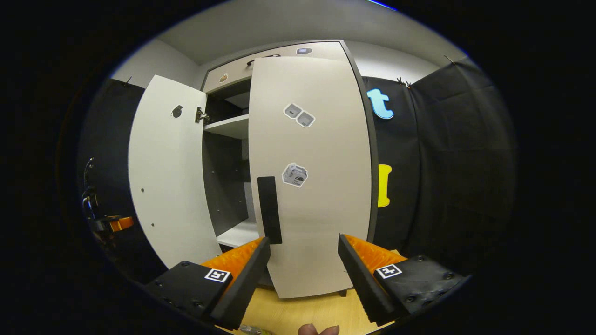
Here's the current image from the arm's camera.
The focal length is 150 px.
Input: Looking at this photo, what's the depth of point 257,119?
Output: The camera is separated from point 257,119 by 13.7in.
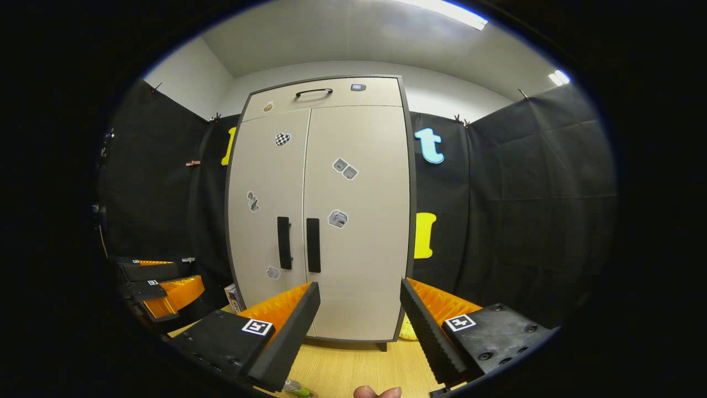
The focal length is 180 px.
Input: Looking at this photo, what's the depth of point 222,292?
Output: The camera is separated from point 222,292 by 33.7in.
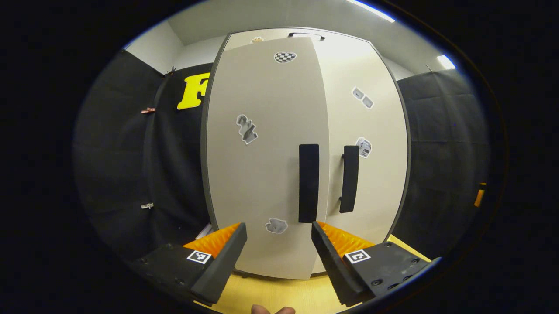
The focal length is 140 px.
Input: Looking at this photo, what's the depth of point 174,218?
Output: The camera is separated from point 174,218 by 27.8in.
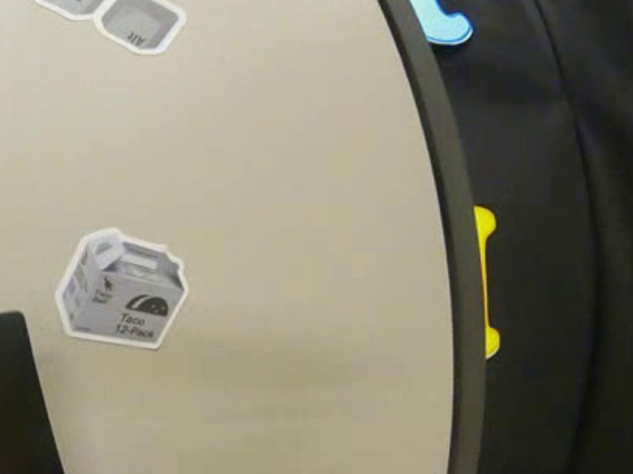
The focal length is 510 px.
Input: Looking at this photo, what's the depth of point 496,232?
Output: The camera is separated from point 496,232 by 37.3in.
